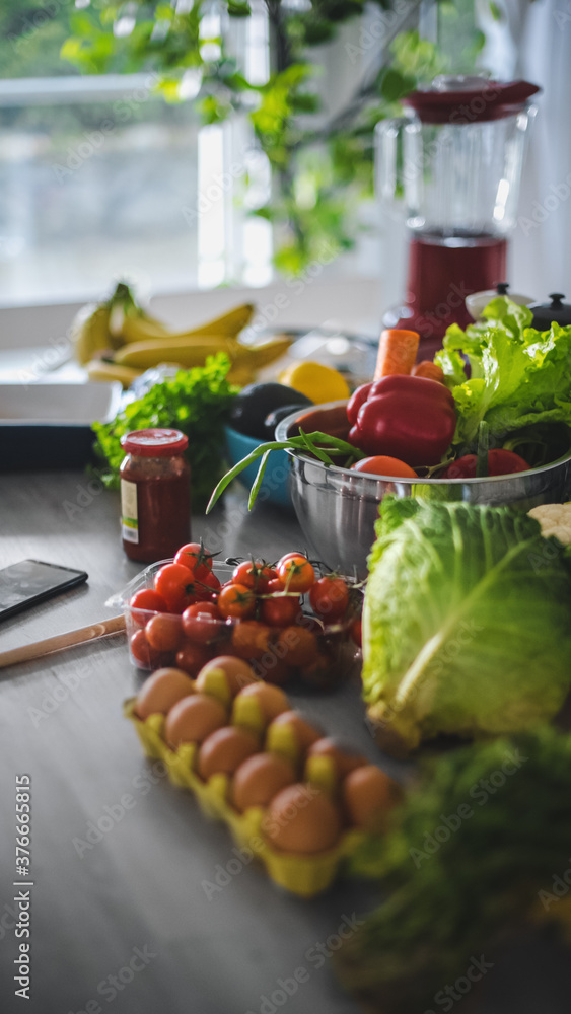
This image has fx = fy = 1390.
the clear plastic container depth estimate: 88 cm
the bunch of banana at pixel (162, 344) major axis length: 24 cm
the blender lid at pixel (469, 99) size along longest axis: 14 cm
the clear plastic container len: 17 cm
